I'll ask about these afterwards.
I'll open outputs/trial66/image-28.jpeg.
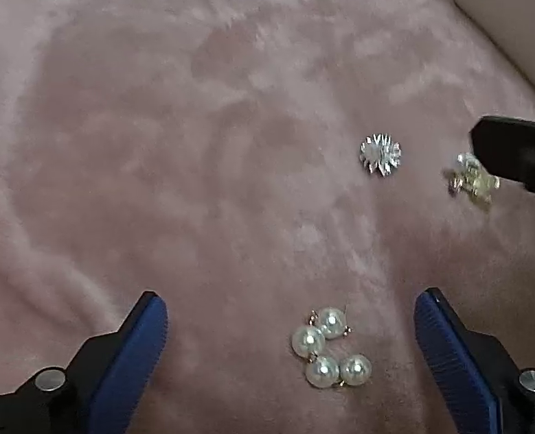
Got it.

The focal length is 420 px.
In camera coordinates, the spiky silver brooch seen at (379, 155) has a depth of 0.199 metres.
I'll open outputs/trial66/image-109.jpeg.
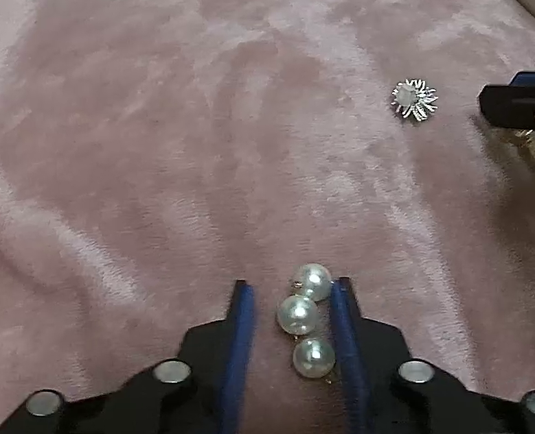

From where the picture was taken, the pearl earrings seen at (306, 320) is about 0.117 metres away.
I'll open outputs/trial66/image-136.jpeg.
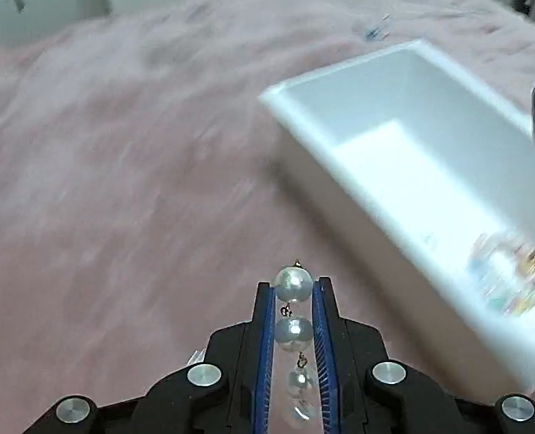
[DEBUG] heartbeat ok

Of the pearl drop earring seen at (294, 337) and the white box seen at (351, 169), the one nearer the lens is the pearl drop earring.
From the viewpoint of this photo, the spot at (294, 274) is 0.126 metres away.
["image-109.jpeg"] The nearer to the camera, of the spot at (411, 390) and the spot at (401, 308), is the spot at (411, 390).
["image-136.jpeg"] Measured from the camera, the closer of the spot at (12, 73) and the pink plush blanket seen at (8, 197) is the pink plush blanket seen at (8, 197).
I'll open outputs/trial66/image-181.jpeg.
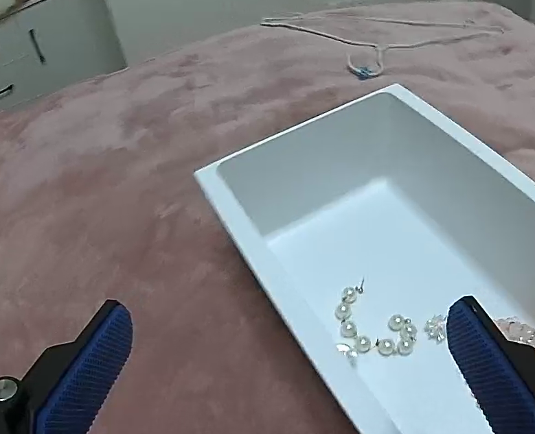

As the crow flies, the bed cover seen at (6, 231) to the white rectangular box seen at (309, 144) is 0.324 metres.
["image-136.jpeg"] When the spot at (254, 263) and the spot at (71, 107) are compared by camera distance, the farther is the spot at (71, 107).
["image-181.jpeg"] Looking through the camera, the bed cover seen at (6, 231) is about 0.386 metres away.
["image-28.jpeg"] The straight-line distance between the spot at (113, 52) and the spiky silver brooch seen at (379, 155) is 0.156 metres.
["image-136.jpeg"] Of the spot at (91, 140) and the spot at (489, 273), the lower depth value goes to the spot at (489, 273).
